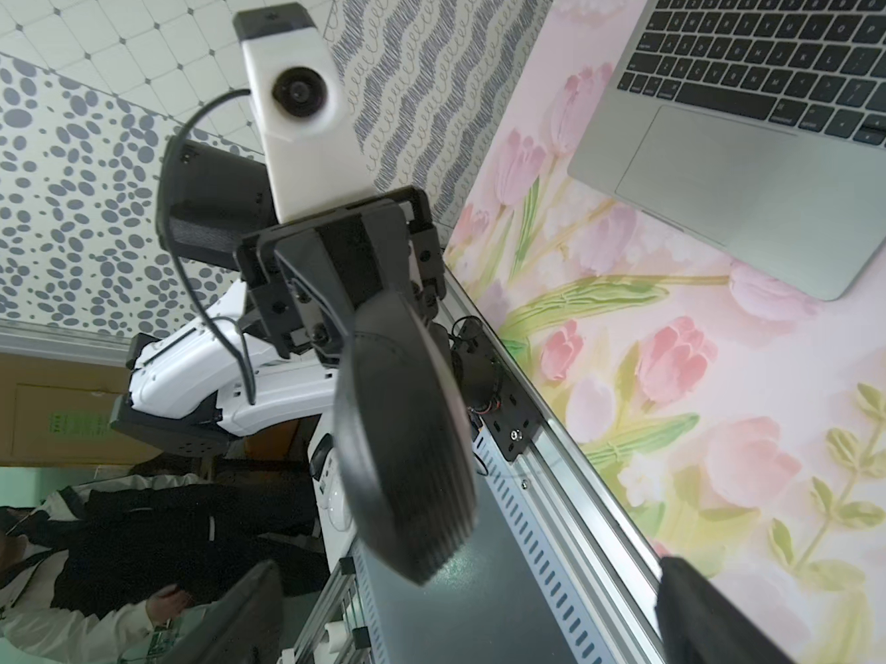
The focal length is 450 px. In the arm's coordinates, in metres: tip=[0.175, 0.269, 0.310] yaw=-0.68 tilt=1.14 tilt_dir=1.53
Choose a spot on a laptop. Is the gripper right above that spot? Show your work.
Laptop: at (786, 170)
Spot straight below the gripper: (870, 539)
Error right in the image ~ 0.011 m (measured in the arm's xy plane; from this camera angle, the point appears left of the landing spot)
Error up in the image ~ 0.236 m
Image right, in the arm's axes = (cos(yaw), sin(yaw)) = (cos(-0.68), sin(-0.68)) = (0.778, -0.629)
Image up, in the arm's axes = (-sin(yaw), cos(yaw)) = (0.629, 0.778)
Move = error right * image right + error up * image up = 0.011 * (0.778, -0.629) + 0.236 * (0.629, 0.778) = (0.157, 0.177) m
New position = tip + move = (0.175, 0.269) + (0.157, 0.177) = (0.332, 0.446) m
Distance to move = sqrt(0.157**2 + 0.177**2) = 0.237 m
Lined up (within 0.02 m)? 0.237 >= 0.02, so no
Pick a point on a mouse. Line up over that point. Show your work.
Mouse: at (401, 438)
Spot straight below the gripper: (870, 539)
Error right in the image ~ -0.006 m
Error up in the image ~ 0.028 m
Image right, in the arm's axes = (cos(yaw), sin(yaw)) = (cos(-0.68), sin(-0.68)) = (0.778, -0.629)
Image up, in the arm's axes = (-sin(yaw), cos(yaw)) = (0.629, 0.778)
Move = error right * image right + error up * image up = -0.006 * (0.778, -0.629) + 0.028 * (0.629, 0.778) = (0.013, 0.026) m
New position = tip + move = (0.175, 0.269) + (0.013, 0.026) = (0.188, 0.295) m
Distance to move = sqrt(0.013**2 + 0.026**2) = 0.029 m
Lined up before moving (within 0.02 m)? 0.029 >= 0.02, so no
